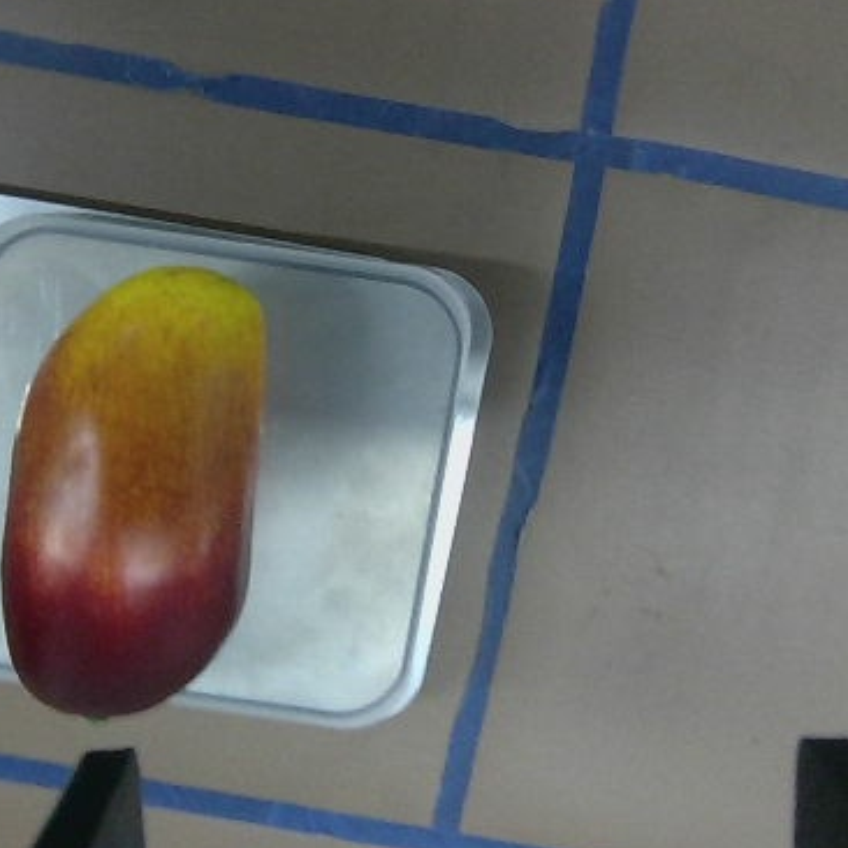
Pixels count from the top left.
> Tell me whether the jaws would still fall short of the scale at (367, 520) once pushed 0.39 metres along their axis.
A: Yes B: No
B: No
> What lateral offset do the fingertips have to make up to be aligned with the scale at (367, 520)?
left 0.016 metres
